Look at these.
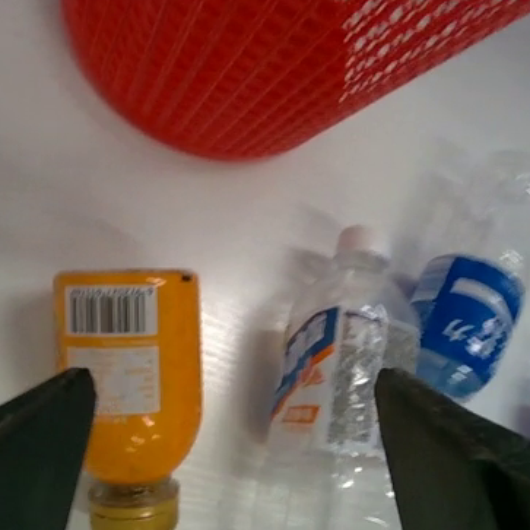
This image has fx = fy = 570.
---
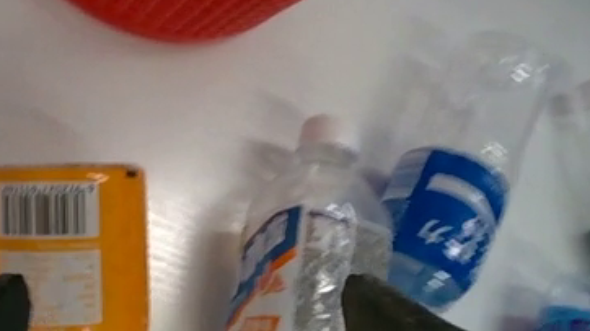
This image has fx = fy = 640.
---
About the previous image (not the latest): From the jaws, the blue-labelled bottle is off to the right as seen in the photo.
